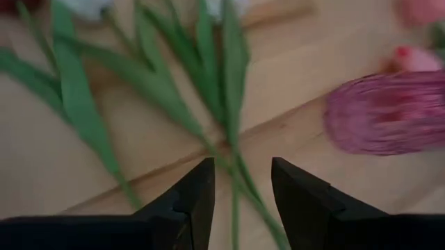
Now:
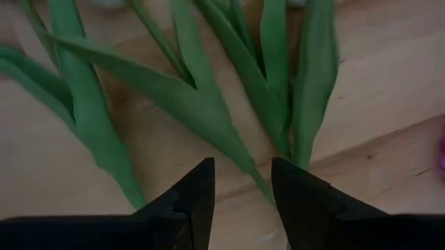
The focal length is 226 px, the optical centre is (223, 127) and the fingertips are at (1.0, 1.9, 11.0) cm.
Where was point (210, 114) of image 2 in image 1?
[166, 93]
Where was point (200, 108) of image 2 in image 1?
[159, 88]
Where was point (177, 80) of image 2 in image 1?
[142, 66]
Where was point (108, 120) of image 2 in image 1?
[92, 98]
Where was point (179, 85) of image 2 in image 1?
[143, 69]
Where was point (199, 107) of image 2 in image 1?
[158, 88]
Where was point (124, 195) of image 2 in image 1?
[103, 166]
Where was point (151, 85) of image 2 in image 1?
[124, 69]
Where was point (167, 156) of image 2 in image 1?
[134, 129]
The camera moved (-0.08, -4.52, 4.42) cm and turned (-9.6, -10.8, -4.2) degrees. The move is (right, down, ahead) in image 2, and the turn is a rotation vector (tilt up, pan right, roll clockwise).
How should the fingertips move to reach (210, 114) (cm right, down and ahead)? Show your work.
In image 1: (166, 93)
Lens distortion: small
With the camera's turn undone = (166, 93) rotated by (9.6, 10.8, 4.2) degrees = (212, 52)
Disparity in y = 52 - 114 = -62 px
Pixels from centre = 52 - 127 = -75 px
Depth = (focal length * move down - pixels from centre * move ahead) / disparity = (226 * (-4.52) - (-75) * 4.42) / (-62) = (-1021.52 - (-331.5)) / (-62) = -690.02 / (-62) = 11.1 cm
Right of the camera = (x - centre x) * depth / focal length = (210 - 223) * 11.1 / 226 = -0.6 cm
Down from the camera = (y - centre y) * depth / focal length = (114 - 127) * 11.1 / 226 = -0.6 cm
From the fingertips = (right, down, depth) - fingertips = (-0.6, -0.6, 11.1) - (1.0, 1.9, 11.0) = (-1.6, -2.5, 0.1) cm
Would closing now pinch that exact spot? no
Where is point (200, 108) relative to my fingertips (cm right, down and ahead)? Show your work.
In image 1: (159, 88)
Lens distortion: small
With the camera's turn undone = (159, 88) rotated by (9.6, 10.8, 4.2) degrees = (206, 46)
Disparity in y = 46 - 108 = -62 px
Pixels from centre = 46 - 127 = -81 px
Depth = (focal length * move down - pixels from centre * move ahead) / disparity = (226 * (-4.52) - (-81) * 4.42) / (-62) = (-1021.52 - (-358.02)) / (-62) = -663.5 / (-62) = 10.7 cm
Right of the camera = (x - centre x) * depth / focal length = (200 - 223) * 10.7 / 226 = -1.1 cm
Down from the camera = (y - centre y) * depth / focal length = (108 - 127) * 10.7 / 226 = -0.9 cm
From the fingertips = (right, down, depth) - fingertips = (-1.1, -0.9, 10.7) - (1.0, 1.9, 11.0) = (-2.1, -2.8, -0.3) cm
Would closing now pinch that exact spot? no
